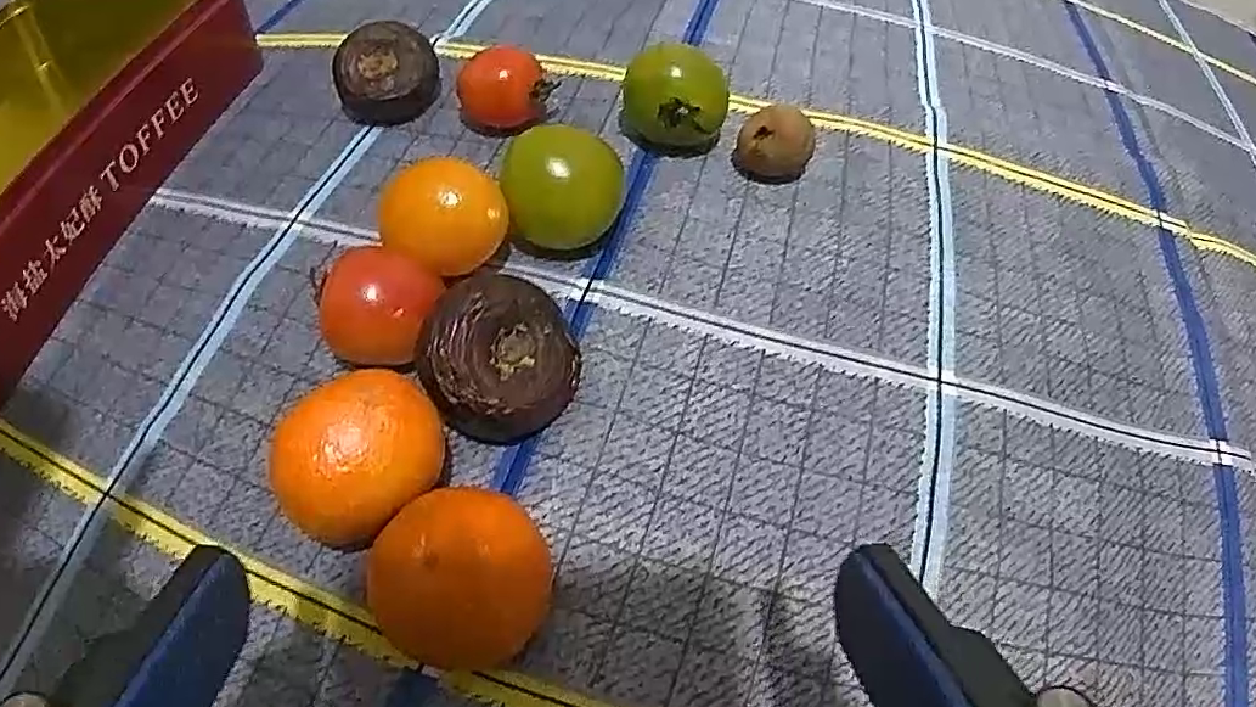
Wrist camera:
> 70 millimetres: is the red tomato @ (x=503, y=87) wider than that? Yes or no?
no
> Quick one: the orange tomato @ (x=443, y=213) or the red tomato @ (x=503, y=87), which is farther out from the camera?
the red tomato
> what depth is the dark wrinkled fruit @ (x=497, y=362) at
17 centimetres
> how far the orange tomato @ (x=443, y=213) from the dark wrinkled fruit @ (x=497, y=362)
5 centimetres
